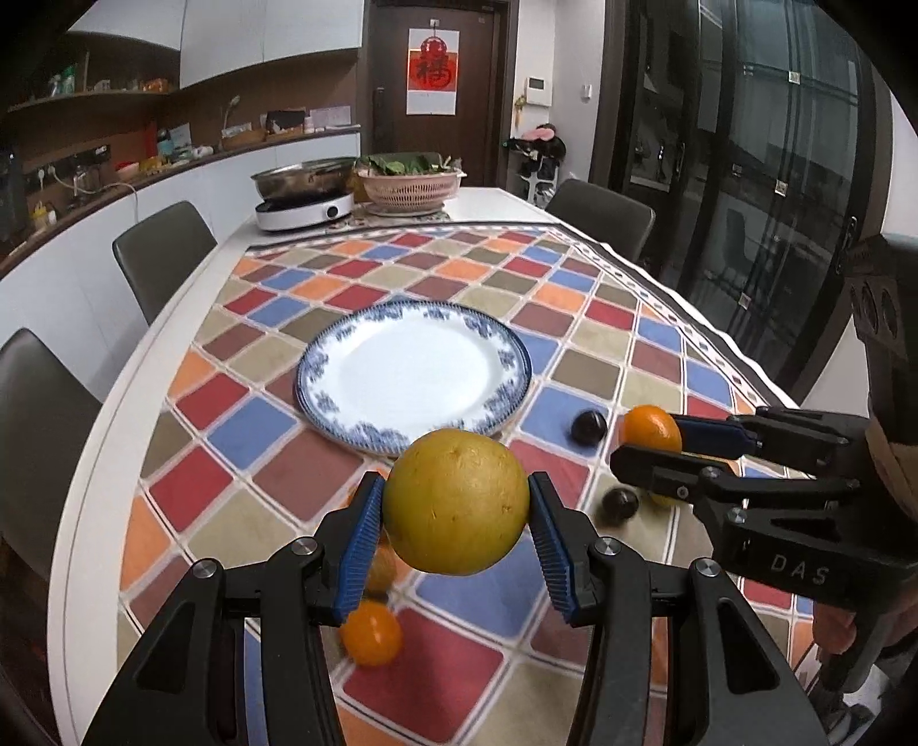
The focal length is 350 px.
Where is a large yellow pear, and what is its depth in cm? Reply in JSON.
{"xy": [457, 493], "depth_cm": 9.8}
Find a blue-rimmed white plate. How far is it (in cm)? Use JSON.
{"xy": [396, 371], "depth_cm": 32.8}
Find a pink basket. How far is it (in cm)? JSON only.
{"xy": [400, 193], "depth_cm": 68.4}
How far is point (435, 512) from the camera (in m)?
0.096
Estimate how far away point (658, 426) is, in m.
0.140
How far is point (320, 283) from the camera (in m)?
0.476
